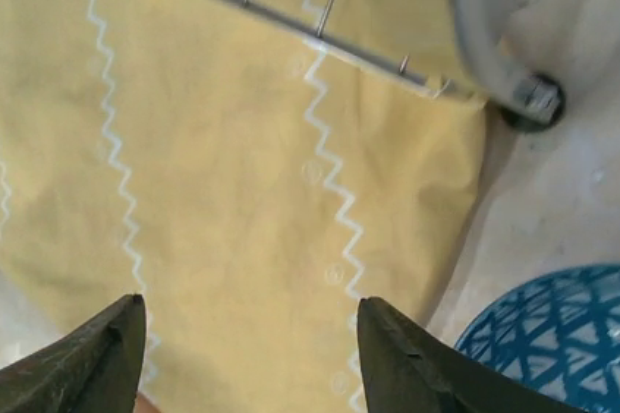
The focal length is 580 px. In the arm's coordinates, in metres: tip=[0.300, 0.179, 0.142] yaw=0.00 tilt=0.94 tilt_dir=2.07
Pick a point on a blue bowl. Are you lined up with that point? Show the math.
Blue bowl: at (617, 337)
Spot straight below the gripper: (401, 255)
Gap right in the picture ≈ 0.082 m
Gap up in the picture ≈ -0.024 m
Picture right, in the arm's axes = (cos(yaw), sin(yaw)) = (cos(0.00), sin(0.00)) = (1.000, 0.000)
Picture up, in the arm's axes = (-sin(yaw), cos(yaw)) = (0.000, 1.000)
Move = gap right × picture right + gap up × picture up = 0.082 × (1.000, 0.000) + (-0.024) × (0.000, 1.000) = (0.082, -0.024) m
Goal = tip + move = (0.300, 0.179) + (0.082, -0.024) = (0.382, 0.155) m
Length of the move = √(0.082² + (-0.024)²) = 0.085 m
Lined up (within 0.02 m)? 0.085 ≥ 0.02, so no
